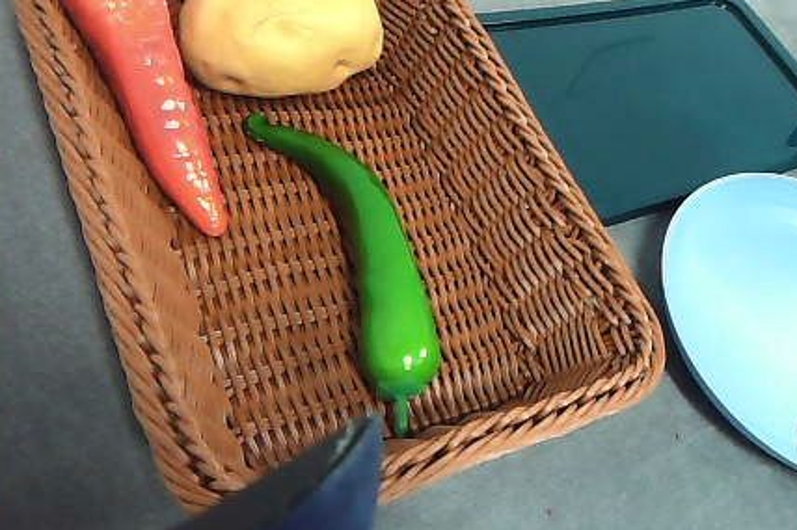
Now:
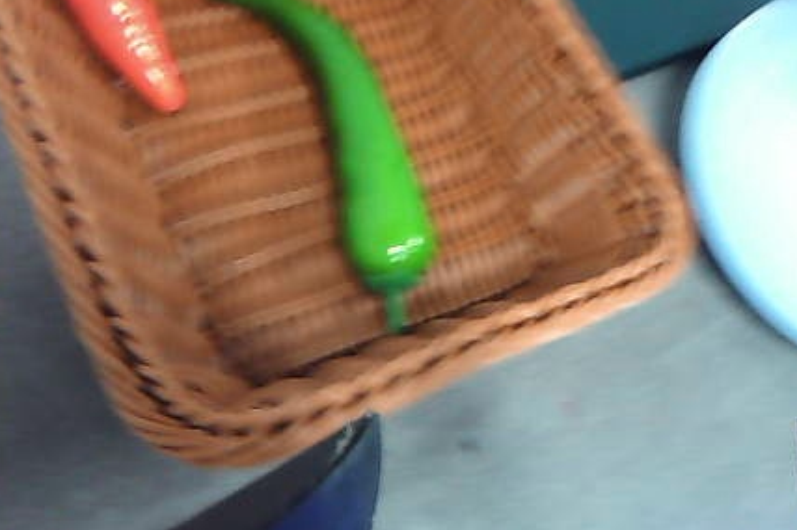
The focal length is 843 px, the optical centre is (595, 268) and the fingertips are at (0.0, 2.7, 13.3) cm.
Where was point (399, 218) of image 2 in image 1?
[412, 330]
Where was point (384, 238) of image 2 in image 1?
[399, 347]
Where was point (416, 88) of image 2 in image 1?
[428, 224]
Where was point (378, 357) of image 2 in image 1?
[389, 452]
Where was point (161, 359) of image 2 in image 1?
[204, 442]
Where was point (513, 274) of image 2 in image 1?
[506, 388]
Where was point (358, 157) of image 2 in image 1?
[378, 276]
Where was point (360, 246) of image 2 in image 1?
[376, 354]
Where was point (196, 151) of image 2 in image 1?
[235, 270]
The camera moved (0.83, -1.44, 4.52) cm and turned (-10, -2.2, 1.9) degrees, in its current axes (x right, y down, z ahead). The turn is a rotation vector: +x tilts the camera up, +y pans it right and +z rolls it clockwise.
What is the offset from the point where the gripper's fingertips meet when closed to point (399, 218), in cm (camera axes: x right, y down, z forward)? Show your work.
In image 1: (412, 330)
Lens distortion: small
Without the rotation = (412, 330) rotated by (10, 2.2, -1.9) degrees = (445, 188)
Parallax in x = 445 − 399 = 46 px
Pixels from centre = 445 − 595 = -150 px
Depth = (focal length × move right − pixels from centre × move ahead) ÷ parallax = (843 × 0.83 − (-150) × 4.52) ÷ 46 = (699.69 − (-678)) ÷ 46 = 1377.69 ÷ 46 = 29.9 cm
Right of the camera = (x − centre x) × depth ÷ focal length = (399 − 595) × 29.9 ÷ 843 = -7.0 cm
Down from the camera = (y − centre y) × depth ÷ focal length = (218 − 268) × 29.9 ÷ 843 = -1.8 cm
Offset = (right, down, depth) − fingertips = (-7.0, -1.8, 29.9) − (0.0, 2.7, 13.3) = (-7.0, -4.5, 16.6) cm
Is that point where the fingertips would close? no
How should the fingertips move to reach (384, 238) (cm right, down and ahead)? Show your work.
In image 1: (399, 347)
Lens distortion: small
Without the rotation = (399, 347) rotated by (10, 2.2, -1.9) degrees = (433, 205)
Parallax in x = 433 − 384 = 49 px
Pixels from centre = 433 − 595 = -162 px
Depth = (focal length × move right − pixels from centre × move ahead) ÷ parallax = (843 × 0.83 − (-162) × 4.52) ÷ 49 = (699.69 − (-732.24)) ÷ 49 = 1431.93 ÷ 49 = 29.2 cm
Right of the camera = (x − centre x) × depth ÷ focal length = (384 − 595) × 29.2 ÷ 843 = -7.3 cm
Down from the camera = (y − centre y) × depth ÷ focal length = (238 − 268) × 29.2 ÷ 843 = -1.0 cm
Offset = (right, down, depth) − fingertips = (-7.3, -1.0, 29.2) − (0.0, 2.7, 13.3) = (-7.3, -3.7, 15.9) cm
Is that point where the fingertips would close? no
